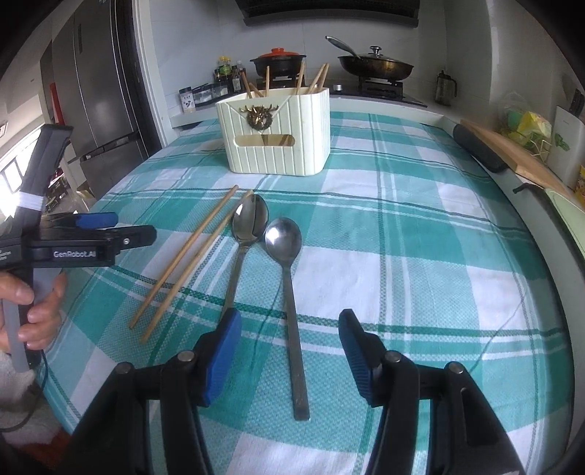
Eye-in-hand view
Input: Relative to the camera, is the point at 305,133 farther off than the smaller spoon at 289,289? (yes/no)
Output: yes
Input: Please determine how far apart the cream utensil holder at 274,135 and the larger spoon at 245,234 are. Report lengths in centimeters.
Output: 15.9cm
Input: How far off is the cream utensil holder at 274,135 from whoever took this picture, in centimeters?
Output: 28.8cm
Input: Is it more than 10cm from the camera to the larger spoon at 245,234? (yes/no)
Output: yes
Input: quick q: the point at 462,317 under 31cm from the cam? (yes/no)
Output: yes
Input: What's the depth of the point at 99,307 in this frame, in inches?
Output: 7.3in
